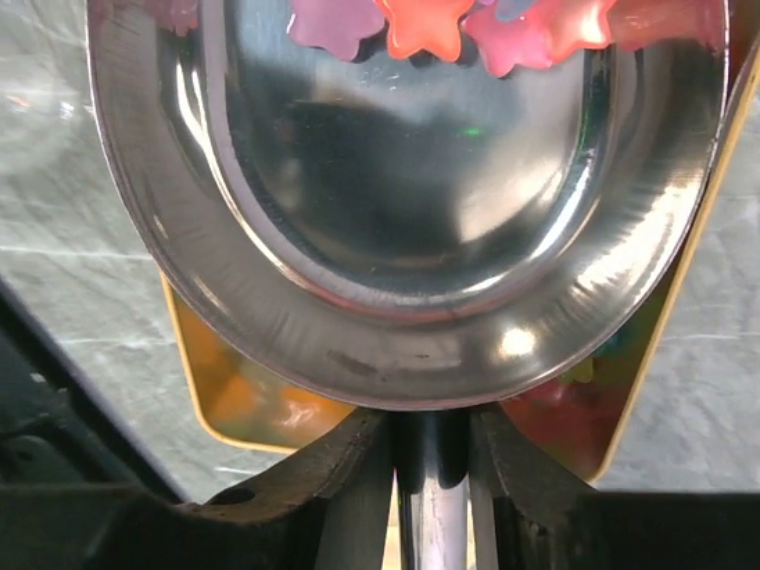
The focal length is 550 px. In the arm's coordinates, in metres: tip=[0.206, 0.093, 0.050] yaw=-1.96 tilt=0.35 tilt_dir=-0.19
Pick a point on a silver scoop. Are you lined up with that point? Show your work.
Silver scoop: at (416, 235)
Spot straight below the gripper: (430, 397)
Offset right in the image ≈ -0.002 m
Offset up in the image ≈ 0.049 m
Image right, in the arm's axes = (cos(yaw), sin(yaw)) = (cos(-1.96), sin(-1.96)) = (-0.379, -0.925)
Image up, in the arm's axes = (-sin(yaw), cos(yaw)) = (0.925, -0.379)
Move = offset right · image right + offset up · image up = -0.002 · (-0.379, -0.925) + 0.049 · (0.925, -0.379) = (0.046, -0.017) m
Goal = tip + move = (0.206, 0.093) + (0.046, -0.017) = (0.252, 0.076) m
Length of the move = √(0.046² + (-0.017)²) = 0.049 m
Lined up (within 0.02 m)? 0.049 ≥ 0.02, so no
